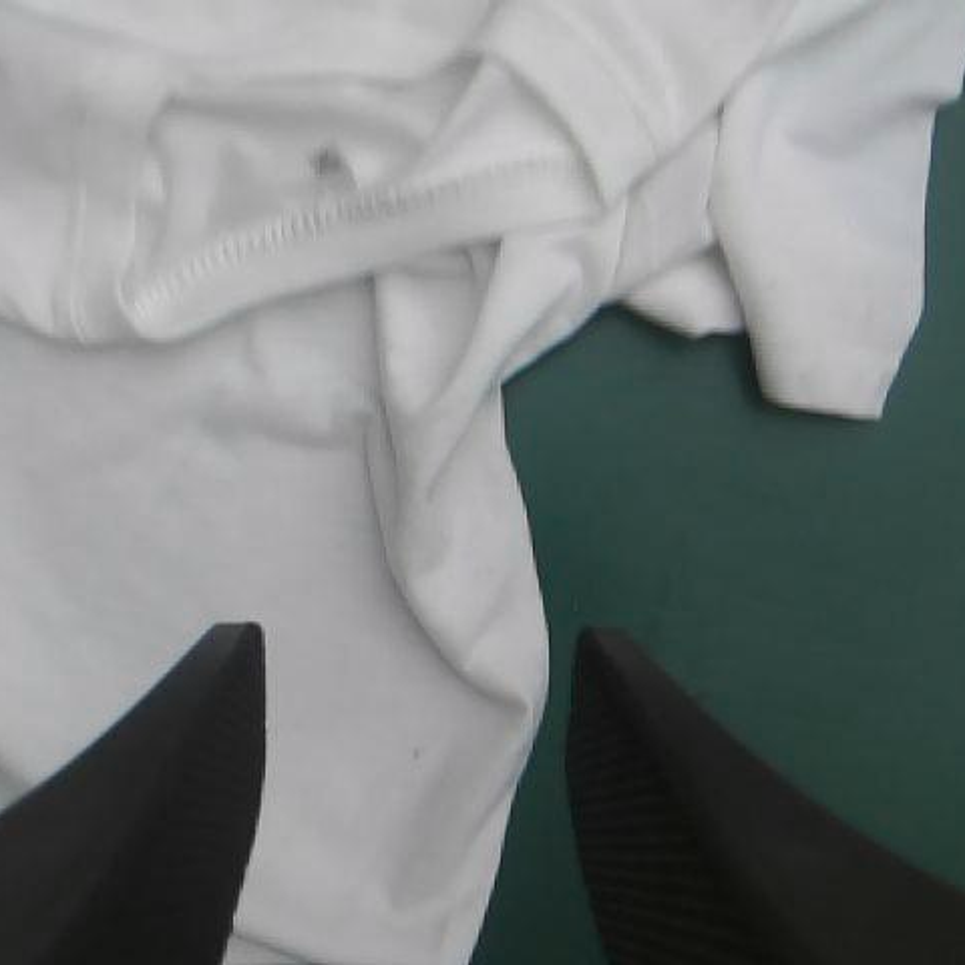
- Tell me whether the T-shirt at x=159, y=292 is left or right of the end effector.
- Left
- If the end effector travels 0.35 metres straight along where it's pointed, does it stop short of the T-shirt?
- Nope
